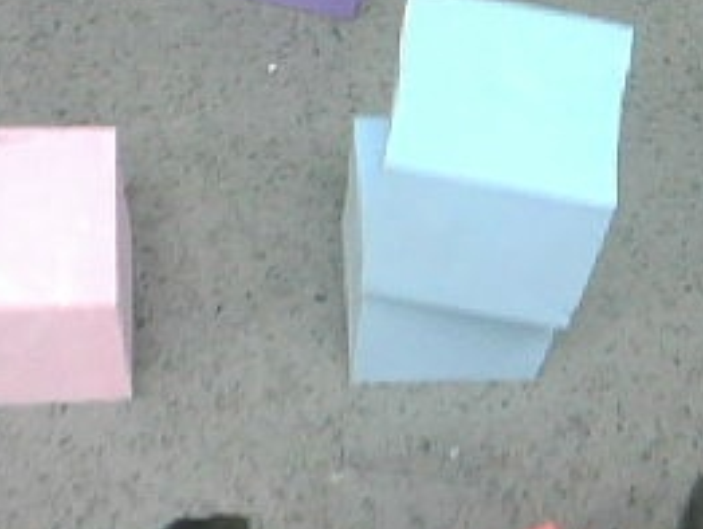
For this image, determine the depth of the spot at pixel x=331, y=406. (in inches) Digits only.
16.1

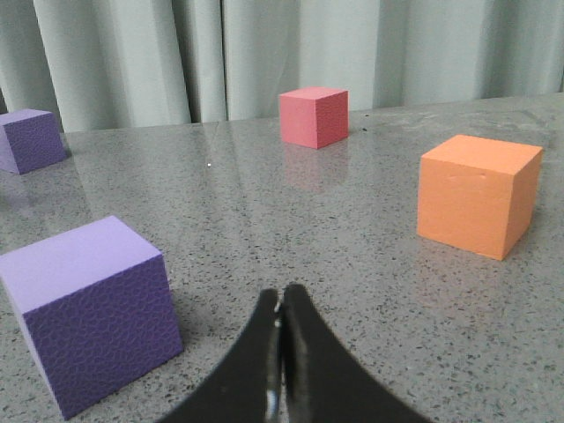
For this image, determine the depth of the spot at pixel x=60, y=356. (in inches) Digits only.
7.3

